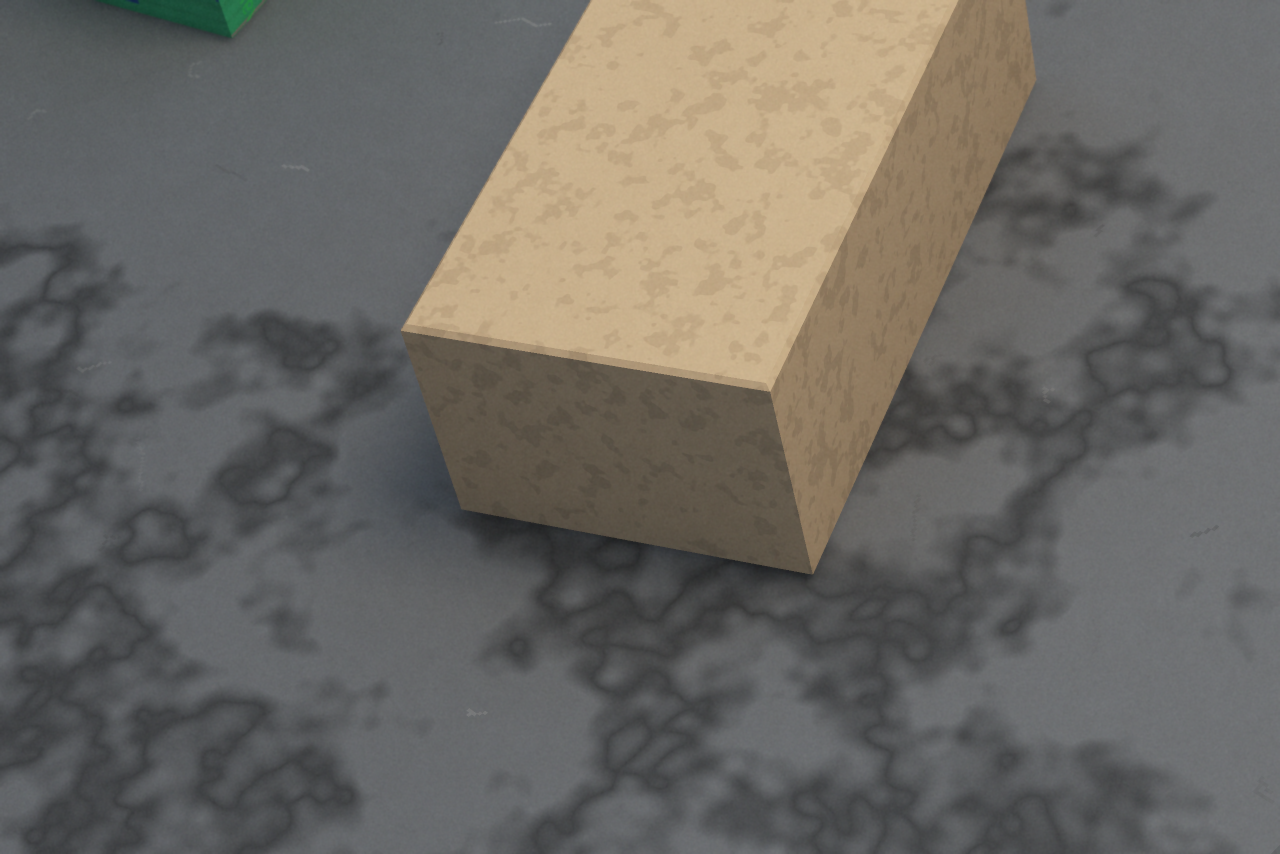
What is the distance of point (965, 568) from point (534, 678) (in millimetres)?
66

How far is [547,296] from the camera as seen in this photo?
1.651 feet

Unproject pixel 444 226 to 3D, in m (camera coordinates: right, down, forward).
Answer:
(-0.033, -0.034, 0.580)

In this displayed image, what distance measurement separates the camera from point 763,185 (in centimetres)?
51.1

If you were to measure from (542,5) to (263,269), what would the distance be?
0.07 m

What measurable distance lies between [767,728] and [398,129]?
0.15 m

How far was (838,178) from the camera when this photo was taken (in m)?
0.51

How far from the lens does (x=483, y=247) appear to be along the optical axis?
20.20 inches

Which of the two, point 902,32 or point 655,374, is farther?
point 902,32

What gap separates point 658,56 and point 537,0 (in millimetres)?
86

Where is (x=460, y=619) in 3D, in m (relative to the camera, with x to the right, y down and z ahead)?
(-0.027, 0.029, 0.520)

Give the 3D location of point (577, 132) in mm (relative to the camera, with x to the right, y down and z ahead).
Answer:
(-10, -45, 526)

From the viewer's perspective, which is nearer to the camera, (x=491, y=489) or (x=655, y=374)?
(x=655, y=374)

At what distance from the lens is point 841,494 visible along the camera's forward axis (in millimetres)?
518

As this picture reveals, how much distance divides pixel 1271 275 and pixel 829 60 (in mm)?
77

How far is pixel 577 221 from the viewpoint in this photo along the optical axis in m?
0.51

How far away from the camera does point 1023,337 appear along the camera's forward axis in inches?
21.17

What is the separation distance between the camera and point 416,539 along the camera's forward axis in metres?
0.53

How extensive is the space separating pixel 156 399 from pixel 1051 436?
148mm

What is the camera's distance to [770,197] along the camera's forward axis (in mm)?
509
